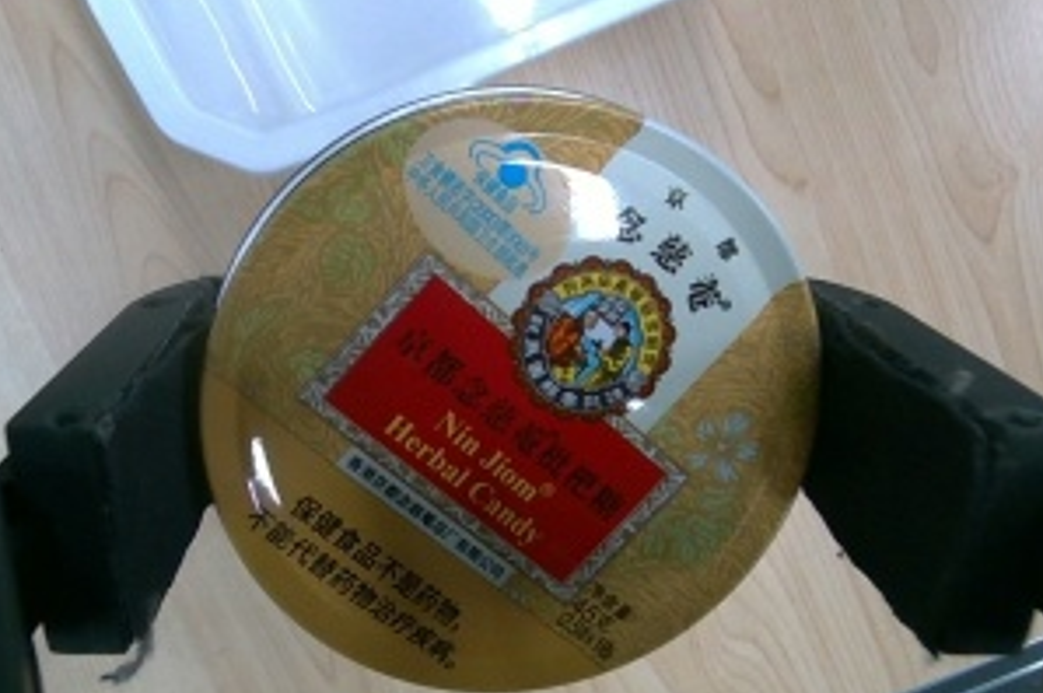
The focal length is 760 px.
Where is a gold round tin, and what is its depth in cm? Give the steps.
Location: (509, 379)
Endpoints: (207, 372), (812, 407)
Apparent size = √((812 - 207)² + (407 - 372)²) = 606 px
Physical size ≈ 6.6 cm
Depth = focal length × physical size / apparent size = 760 × 6.6 / 606 = 8.3 cm
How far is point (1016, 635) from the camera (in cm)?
7.0
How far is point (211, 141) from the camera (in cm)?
13.4
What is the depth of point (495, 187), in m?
0.08
